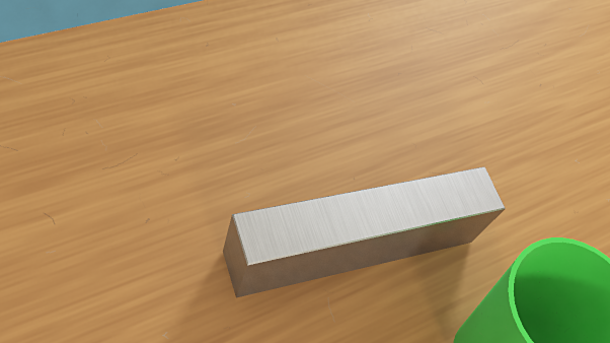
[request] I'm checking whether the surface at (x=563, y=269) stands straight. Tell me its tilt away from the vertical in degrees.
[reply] Roughly 7 degrees.
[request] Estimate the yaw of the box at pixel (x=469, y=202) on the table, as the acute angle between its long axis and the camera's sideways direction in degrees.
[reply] Roughly 18 degrees.
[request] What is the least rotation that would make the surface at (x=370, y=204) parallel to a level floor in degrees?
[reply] Roughly 0 degrees.
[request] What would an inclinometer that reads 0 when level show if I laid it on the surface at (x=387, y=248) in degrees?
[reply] Roughly 90 degrees.
